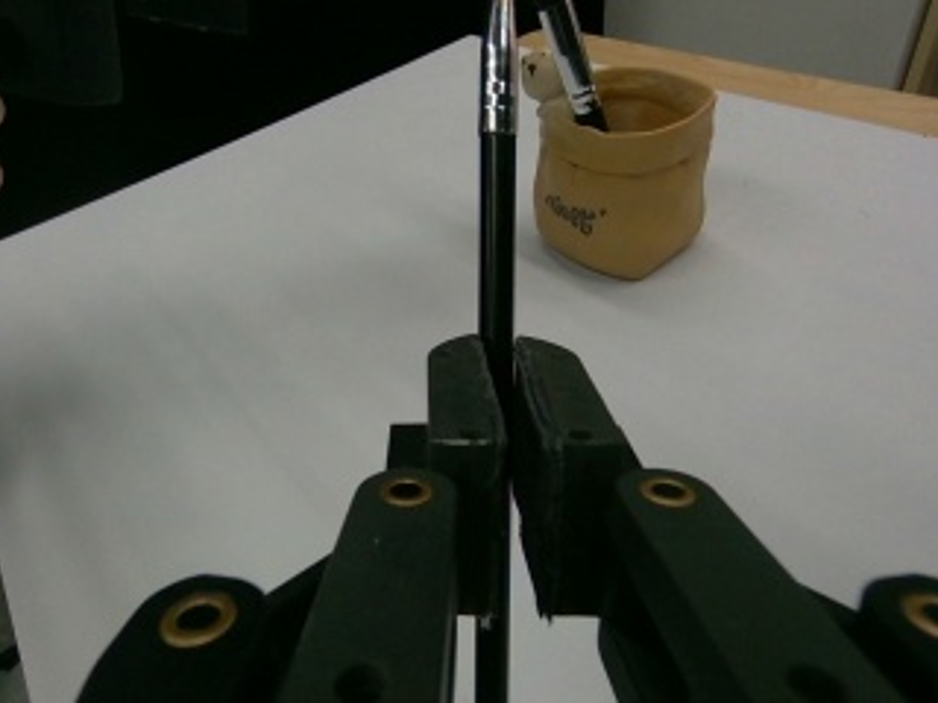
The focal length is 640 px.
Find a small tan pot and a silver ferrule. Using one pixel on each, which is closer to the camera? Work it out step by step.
Small tan pot: at (622, 177), depth ≈ 27.6 cm
Silver ferrule: at (499, 86), depth ≈ 8.5 cm
Comparison: 8.5 < 27.6
Closer: silver ferrule
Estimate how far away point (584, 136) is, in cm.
27.5
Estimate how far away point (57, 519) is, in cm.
26.3
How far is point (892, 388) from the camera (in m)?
0.242
